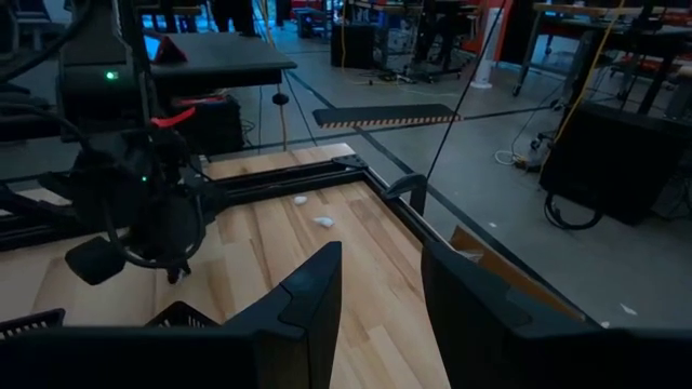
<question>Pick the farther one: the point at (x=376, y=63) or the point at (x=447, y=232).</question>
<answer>The point at (x=376, y=63), by depth.</answer>
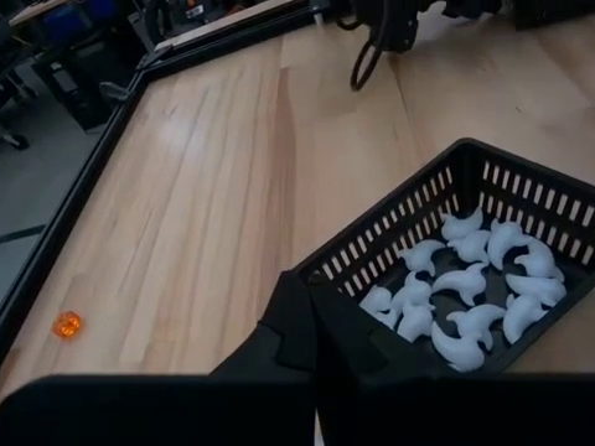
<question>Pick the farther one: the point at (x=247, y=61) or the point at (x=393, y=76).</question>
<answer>The point at (x=247, y=61), by depth.</answer>
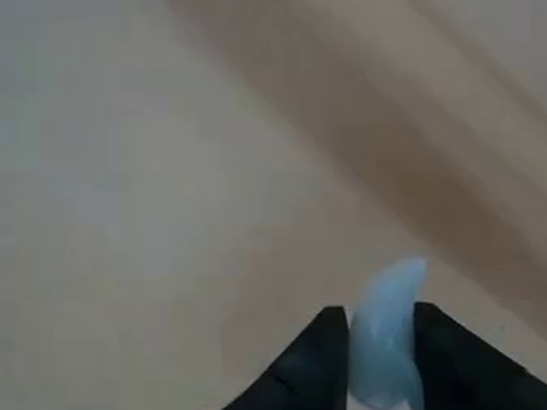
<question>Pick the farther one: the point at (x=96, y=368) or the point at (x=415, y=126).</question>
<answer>The point at (x=96, y=368), by depth.</answer>
